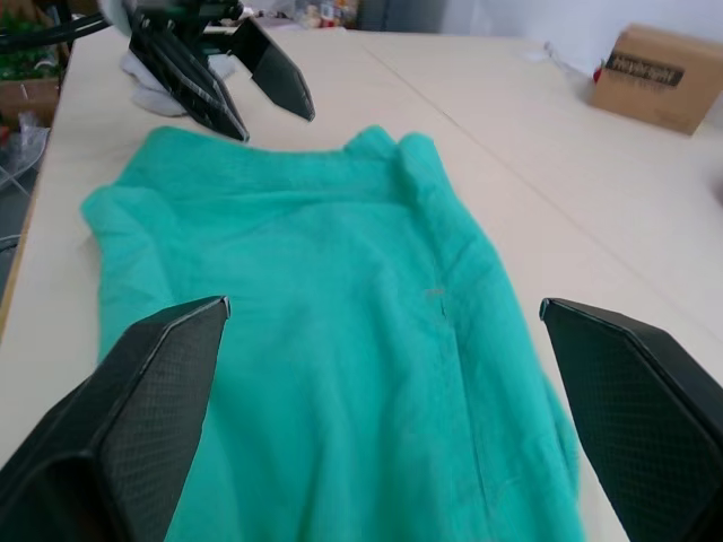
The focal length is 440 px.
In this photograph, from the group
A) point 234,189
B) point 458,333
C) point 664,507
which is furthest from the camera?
point 234,189

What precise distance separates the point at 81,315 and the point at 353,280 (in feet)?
0.445

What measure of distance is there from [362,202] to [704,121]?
48.0cm

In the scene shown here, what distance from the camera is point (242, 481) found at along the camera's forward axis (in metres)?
0.157

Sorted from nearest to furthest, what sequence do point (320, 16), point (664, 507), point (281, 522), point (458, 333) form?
point (664, 507), point (281, 522), point (458, 333), point (320, 16)

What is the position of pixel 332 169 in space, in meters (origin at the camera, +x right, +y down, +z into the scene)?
(-0.021, -0.072, 0.328)

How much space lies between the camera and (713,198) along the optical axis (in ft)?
1.258

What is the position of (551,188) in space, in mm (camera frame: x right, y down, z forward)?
(160, -67, 367)

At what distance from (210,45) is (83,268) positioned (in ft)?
0.492

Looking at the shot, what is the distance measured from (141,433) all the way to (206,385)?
2.8 cm

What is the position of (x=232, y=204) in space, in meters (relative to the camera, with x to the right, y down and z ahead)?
(-0.084, -0.040, 0.284)

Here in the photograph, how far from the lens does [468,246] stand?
25.9cm

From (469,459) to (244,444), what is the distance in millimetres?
86

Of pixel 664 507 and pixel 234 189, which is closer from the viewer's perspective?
pixel 664 507

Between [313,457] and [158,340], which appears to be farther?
[313,457]

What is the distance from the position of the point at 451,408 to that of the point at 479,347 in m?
0.036

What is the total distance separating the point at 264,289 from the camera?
23.5 cm

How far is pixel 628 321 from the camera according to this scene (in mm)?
78

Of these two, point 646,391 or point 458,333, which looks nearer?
point 646,391

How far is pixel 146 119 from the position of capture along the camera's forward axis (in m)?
0.388

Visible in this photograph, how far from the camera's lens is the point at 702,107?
0.535 metres

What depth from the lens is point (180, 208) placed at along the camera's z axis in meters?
0.276

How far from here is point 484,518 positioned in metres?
0.150
